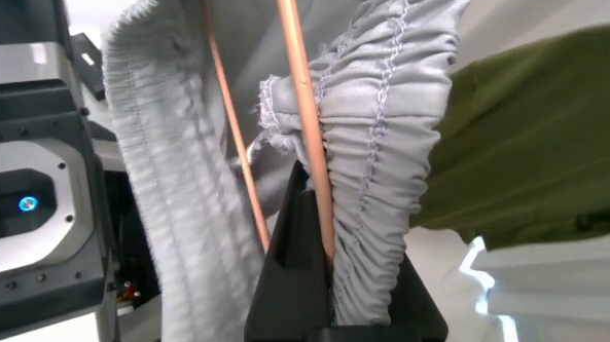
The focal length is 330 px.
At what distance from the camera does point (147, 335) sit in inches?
26.39

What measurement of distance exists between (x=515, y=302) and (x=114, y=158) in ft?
4.654

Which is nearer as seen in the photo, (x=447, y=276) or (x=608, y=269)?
(x=608, y=269)

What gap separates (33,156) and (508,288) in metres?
1.473

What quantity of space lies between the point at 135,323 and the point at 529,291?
4.176 feet

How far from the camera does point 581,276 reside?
1.031 metres

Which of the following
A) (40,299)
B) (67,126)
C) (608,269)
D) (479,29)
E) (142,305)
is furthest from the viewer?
(479,29)

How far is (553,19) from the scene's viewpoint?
40.47 inches

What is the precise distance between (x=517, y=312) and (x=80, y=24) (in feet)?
6.031

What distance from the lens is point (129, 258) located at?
0.716 metres

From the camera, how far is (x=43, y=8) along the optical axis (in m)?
0.393

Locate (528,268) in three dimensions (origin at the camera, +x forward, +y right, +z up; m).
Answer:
(1.172, 0.787, -0.345)

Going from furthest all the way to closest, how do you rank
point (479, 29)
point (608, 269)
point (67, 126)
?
point (479, 29) > point (608, 269) > point (67, 126)

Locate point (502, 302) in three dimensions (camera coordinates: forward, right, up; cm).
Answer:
(127.4, 75.9, -50.6)

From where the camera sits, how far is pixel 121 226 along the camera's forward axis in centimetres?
72.5

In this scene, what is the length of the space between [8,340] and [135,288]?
1.676 ft

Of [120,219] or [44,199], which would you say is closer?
[44,199]

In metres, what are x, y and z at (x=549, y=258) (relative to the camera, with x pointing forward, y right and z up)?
(1.093, 0.804, -0.288)

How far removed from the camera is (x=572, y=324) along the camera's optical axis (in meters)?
1.085

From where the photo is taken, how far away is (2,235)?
33.3 cm

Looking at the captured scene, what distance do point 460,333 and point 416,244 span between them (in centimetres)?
36.7

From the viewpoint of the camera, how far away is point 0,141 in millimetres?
357

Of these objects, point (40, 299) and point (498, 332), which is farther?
point (498, 332)
